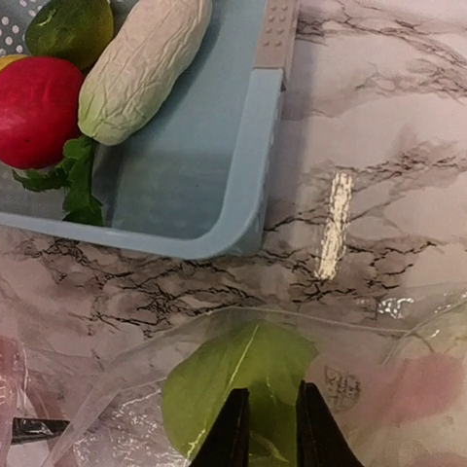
which way do i move the gripper sideways to get away from the white ridged vegetable near [130, 82]?
right
Is the Euclidean distance from the gripper fingertips to the red fruit near [29, 107] at most 10 inches?
yes
In this frame, does nudging the gripper right put more distance between it and the green fruit near [72, 31]?
yes
